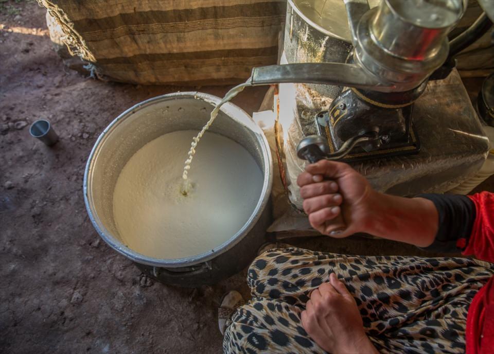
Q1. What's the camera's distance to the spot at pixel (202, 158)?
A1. 142.9 cm

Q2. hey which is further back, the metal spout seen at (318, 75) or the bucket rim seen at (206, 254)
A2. The bucket rim

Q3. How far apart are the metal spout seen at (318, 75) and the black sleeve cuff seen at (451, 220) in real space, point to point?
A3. 35.3 cm

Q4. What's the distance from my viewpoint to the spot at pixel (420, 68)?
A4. 70.9 cm

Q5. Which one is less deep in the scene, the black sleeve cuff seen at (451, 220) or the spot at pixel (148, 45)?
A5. The black sleeve cuff seen at (451, 220)

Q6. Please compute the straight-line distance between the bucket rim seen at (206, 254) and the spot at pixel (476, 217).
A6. 53.3 cm

